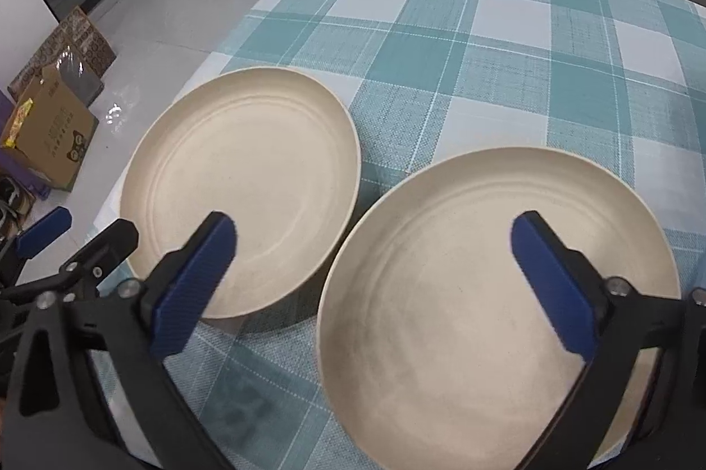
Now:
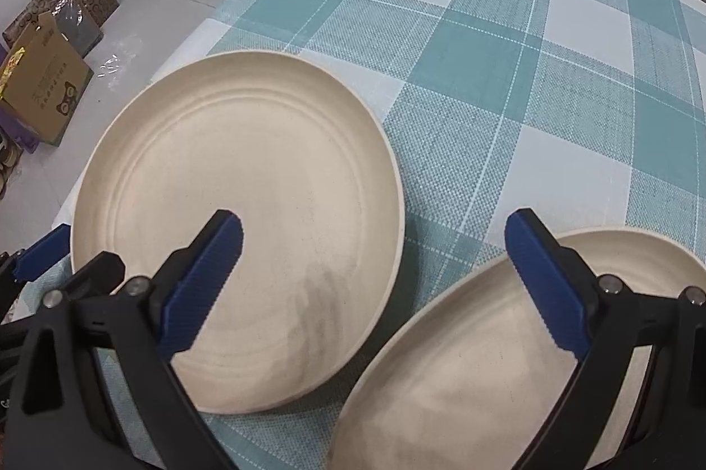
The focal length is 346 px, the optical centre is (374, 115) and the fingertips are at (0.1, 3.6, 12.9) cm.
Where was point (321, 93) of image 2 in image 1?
[304, 91]
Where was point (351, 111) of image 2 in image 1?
[326, 101]
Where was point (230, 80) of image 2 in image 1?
[237, 92]
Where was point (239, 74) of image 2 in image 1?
[244, 86]
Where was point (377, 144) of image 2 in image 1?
[344, 121]
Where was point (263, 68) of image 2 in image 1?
[262, 80]
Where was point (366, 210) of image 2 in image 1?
[338, 163]
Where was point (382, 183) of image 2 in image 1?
[348, 146]
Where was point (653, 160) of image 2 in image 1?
[570, 109]
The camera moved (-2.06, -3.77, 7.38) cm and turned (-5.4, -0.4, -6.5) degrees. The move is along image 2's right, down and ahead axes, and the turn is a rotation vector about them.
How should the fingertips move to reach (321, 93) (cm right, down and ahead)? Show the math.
In image 1: (304, 91)
Lens distortion: small
Without the rotation = (304, 91) rotated by (5.4, 0.4, 6.5) degrees = (311, 50)
Parallax in y = 50 - 93 = -43 px
Pixels from centre = 50 - 115 = -65 px
Depth = (focal length · move down - pixels from centre · move ahead) / parallax = (346 · (-3.77) - (-65) · 7.38) / (-43) = (-1304.42 - (-479.7)) / (-43) = -824.72 / (-43) = 19.2 cm
Right of the camera = (x - centre x) · depth / focal length = (321 - 374) · 19.2 / 346 = -2.9 cm
Down from the camera = (y - centre y) · depth / focal length = (93 - 115) · 19.2 / 346 = -1.2 cm
From the fingertips = (right, down, depth) - fingertips = (-2.9, -1.2, 19.2) - (0.1, 3.6, 12.9) = (-3.0, -4.8, 6.3) cm
Between the fingers? no
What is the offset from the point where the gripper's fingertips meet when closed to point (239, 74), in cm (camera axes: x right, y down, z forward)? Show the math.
In image 1: (244, 86)
Lens distortion: small
Without the rotation = (244, 86) rotated by (5.4, 0.4, 6.5) degrees = (251, 38)
Parallax in y = 38 - 74 = -36 px
Pixels from centre = 38 - 115 = -77 px
Depth = (focal length · move down - pixels from centre · move ahead) / parallax = (346 · (-3.77) - (-77) · 7.38) / (-36) = (-1304.42 - (-568.26)) / (-36) = -736.16 / (-36) = 20.4 cm
Right of the camera ≈ -8.4 cm
Down from the camera ≈ -2.6 cm
From the fingertips = (right, down, depth) - fingertips = (-8.4, -2.6, 20.4) - (0.1, 3.6, 12.9) = (-8.5, -6.2, 7.5) cm
Between the fingers? no
